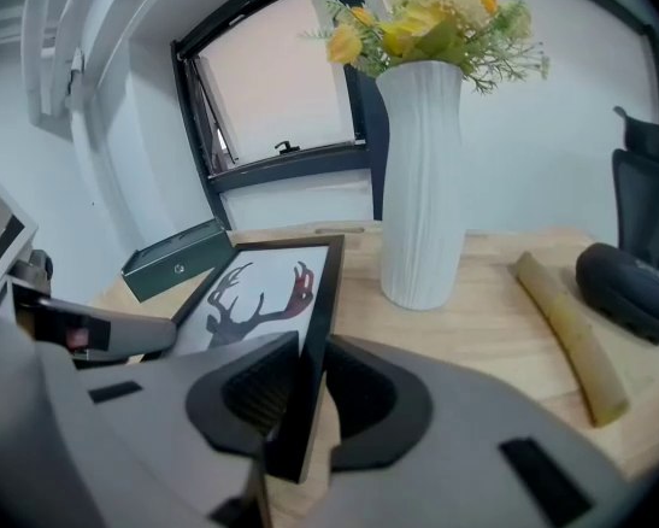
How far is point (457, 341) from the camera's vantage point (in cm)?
15.6

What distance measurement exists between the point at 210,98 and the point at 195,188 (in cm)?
52.3

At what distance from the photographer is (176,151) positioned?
62.9 cm

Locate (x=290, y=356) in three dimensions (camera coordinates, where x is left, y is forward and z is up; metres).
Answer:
(0.022, 0.102, -0.055)

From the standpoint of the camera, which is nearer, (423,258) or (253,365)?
(253,365)

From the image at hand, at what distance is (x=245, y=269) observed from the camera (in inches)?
6.87

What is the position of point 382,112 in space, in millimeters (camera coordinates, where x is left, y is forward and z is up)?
(-171, 446, 462)

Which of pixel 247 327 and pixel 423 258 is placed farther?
pixel 423 258

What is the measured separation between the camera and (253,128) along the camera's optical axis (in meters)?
0.755

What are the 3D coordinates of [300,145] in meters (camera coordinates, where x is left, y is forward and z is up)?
(0.136, 0.767, 0.572)

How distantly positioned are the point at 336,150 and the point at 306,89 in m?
0.352

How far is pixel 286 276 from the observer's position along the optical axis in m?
0.156

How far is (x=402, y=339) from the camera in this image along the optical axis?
173 mm

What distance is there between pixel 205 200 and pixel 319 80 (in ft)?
2.752

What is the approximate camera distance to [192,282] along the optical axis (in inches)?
12.39

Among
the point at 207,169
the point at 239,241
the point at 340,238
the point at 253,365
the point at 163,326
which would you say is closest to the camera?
the point at 253,365

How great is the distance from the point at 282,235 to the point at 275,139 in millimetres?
668

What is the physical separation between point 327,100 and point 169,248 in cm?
79.8

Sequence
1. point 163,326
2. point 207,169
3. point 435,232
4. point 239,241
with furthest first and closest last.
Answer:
point 207,169 → point 239,241 → point 435,232 → point 163,326

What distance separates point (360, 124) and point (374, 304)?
0.607 m

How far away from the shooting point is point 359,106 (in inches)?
19.11

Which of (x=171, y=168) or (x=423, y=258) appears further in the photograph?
(x=171, y=168)

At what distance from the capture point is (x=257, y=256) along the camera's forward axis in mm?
188
